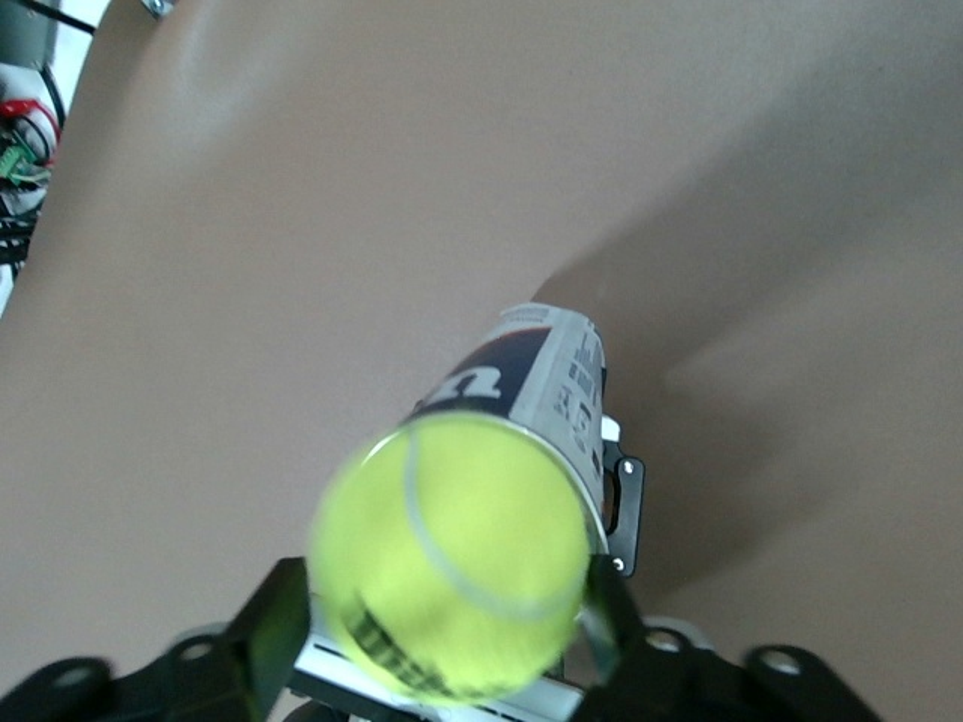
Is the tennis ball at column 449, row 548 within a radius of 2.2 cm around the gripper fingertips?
no

